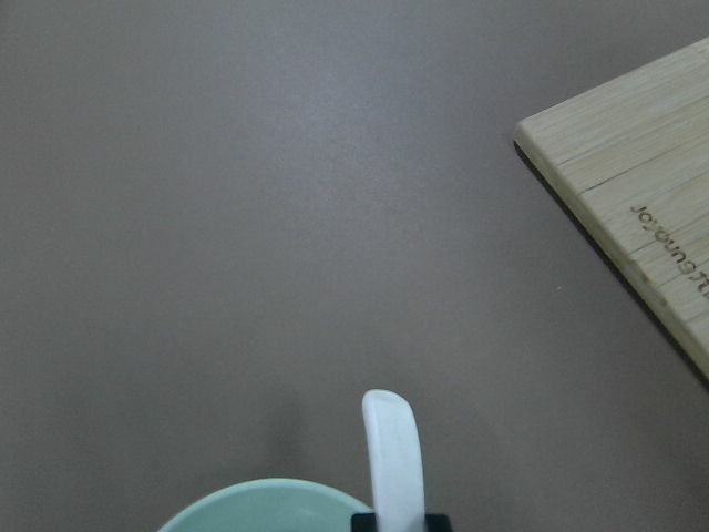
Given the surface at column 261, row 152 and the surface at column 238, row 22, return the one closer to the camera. surface at column 261, row 152
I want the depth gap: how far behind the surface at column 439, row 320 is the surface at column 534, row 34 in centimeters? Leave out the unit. 8.9
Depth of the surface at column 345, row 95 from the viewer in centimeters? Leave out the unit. 36.4
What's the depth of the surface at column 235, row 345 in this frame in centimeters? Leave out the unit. 28.9
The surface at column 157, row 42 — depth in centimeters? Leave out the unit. 39.8
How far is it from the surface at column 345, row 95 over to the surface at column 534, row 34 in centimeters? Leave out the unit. 14.9
